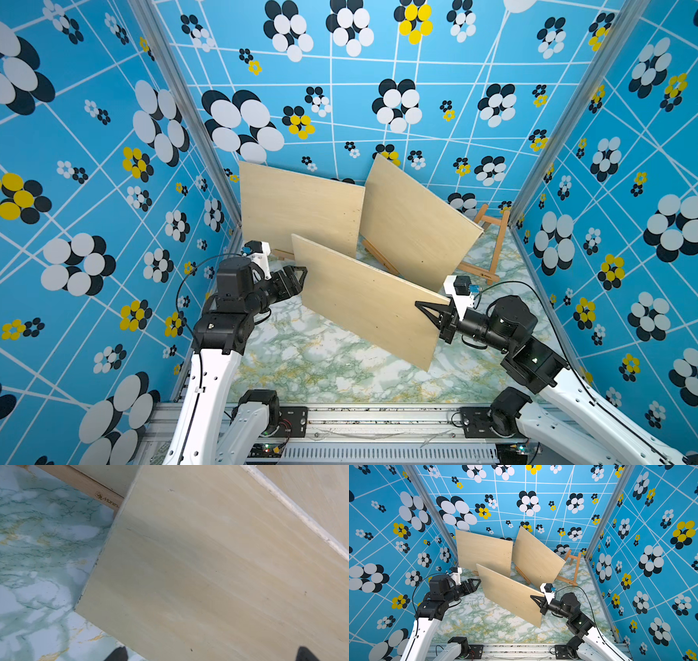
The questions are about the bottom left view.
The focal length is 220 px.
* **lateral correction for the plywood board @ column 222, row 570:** right
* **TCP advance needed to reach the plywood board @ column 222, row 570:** 10 cm
